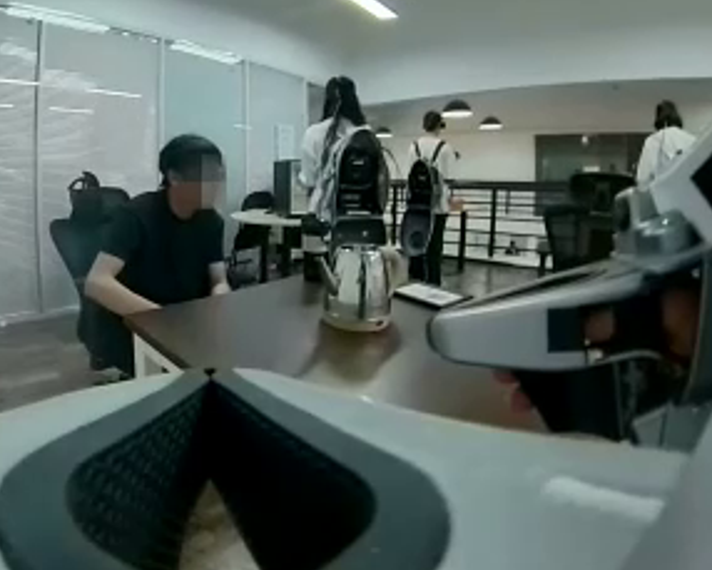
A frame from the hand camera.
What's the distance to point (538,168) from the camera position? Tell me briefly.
The depth is 5.15 metres.
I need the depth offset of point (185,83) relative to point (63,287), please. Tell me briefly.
0.55 metres behind.
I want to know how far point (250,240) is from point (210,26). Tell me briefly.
Straight line: 2.24 metres.
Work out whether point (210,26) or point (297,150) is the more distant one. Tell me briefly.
point (297,150)
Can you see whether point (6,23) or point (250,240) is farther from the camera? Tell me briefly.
Point (250,240) is farther.
